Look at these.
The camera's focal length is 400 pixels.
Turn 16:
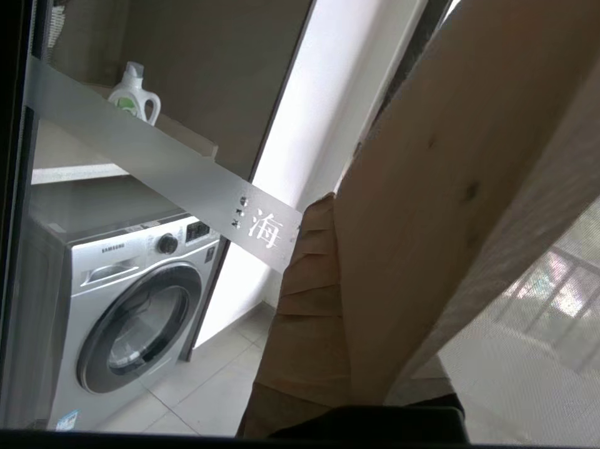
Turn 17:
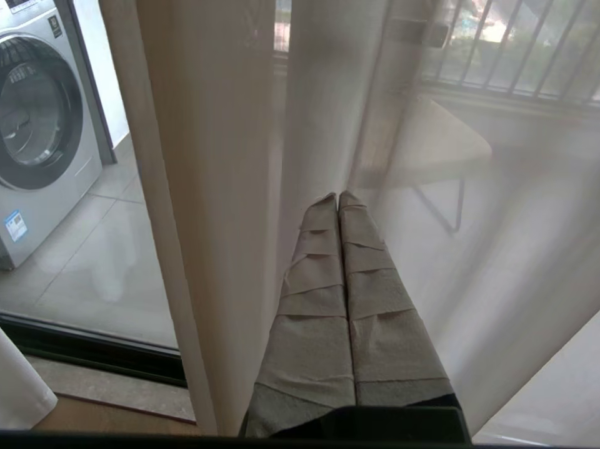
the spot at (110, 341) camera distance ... 1.1 meters
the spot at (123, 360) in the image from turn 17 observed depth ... 1.1 meters
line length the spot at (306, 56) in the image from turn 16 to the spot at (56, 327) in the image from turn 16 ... 1.1 meters
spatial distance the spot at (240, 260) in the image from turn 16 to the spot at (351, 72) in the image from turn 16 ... 0.9 meters
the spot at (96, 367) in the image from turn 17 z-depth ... 1.1 meters
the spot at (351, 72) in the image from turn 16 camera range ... 1.6 meters
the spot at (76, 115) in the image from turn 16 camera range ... 0.5 meters
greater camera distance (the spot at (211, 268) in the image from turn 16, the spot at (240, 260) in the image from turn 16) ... The spot at (240, 260) in the image from turn 16
